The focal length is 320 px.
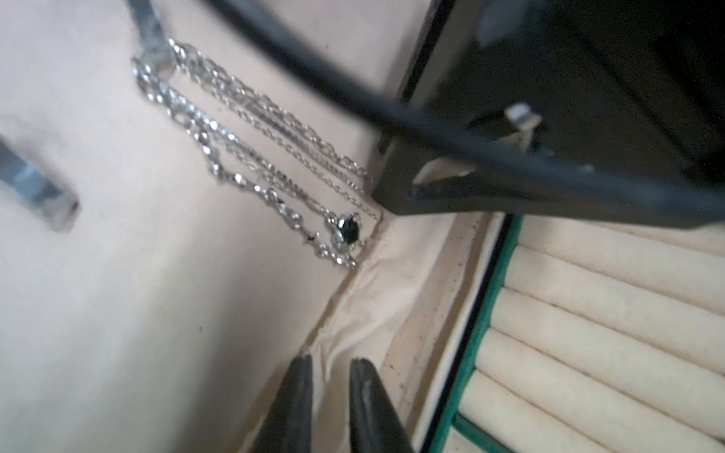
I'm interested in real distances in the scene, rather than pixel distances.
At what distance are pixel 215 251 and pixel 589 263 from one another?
0.412 ft

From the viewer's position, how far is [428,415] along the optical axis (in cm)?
11.7

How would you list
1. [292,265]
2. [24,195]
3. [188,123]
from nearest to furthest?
1. [24,195]
2. [188,123]
3. [292,265]

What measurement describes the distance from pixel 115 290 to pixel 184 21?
73mm

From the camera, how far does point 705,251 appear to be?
110mm

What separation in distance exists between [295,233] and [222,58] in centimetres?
5.7

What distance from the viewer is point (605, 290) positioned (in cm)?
11.6

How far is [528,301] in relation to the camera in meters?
0.123

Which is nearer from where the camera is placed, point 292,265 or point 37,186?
point 37,186

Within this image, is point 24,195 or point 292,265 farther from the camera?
point 292,265

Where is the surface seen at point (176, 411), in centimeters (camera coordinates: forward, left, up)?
(9.6, 5.5, -5.1)

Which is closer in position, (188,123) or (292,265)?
(188,123)

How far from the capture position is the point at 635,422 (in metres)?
0.103

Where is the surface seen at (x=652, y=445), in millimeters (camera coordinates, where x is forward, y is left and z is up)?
(100, -77, -54)

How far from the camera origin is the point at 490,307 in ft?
0.411

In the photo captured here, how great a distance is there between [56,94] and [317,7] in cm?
7.7

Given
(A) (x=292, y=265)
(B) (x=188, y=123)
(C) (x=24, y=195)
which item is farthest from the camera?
(A) (x=292, y=265)

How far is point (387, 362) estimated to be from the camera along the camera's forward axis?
0.131m

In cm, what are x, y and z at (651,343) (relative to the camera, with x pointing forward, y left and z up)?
(10.8, -8.5, -3.2)

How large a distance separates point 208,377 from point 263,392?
19 millimetres

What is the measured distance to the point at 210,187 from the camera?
0.095 m

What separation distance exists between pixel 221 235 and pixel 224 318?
2.5cm

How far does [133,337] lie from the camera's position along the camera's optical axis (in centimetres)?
8.7
